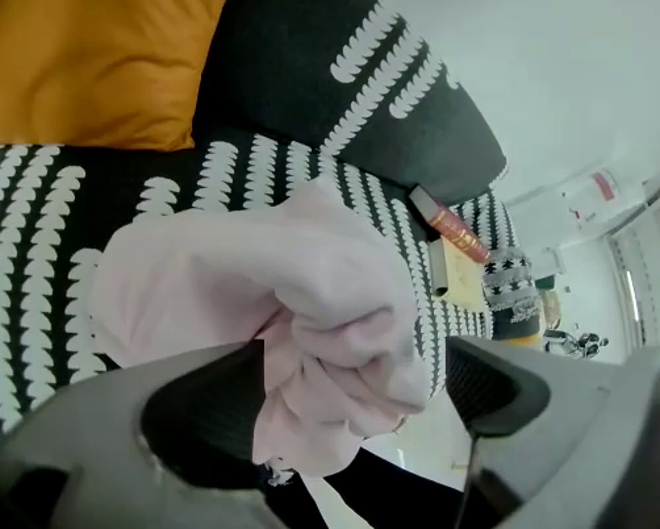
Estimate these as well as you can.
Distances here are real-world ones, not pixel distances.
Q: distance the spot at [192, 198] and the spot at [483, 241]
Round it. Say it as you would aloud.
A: eighty-three centimetres
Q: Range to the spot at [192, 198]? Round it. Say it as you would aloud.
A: twenty-three centimetres
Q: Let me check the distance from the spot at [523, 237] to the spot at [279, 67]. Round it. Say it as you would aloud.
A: one hundred twenty-seven centimetres
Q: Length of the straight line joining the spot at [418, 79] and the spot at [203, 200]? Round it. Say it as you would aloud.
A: forty-two centimetres
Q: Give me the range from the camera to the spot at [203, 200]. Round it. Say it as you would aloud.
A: twenty-four centimetres
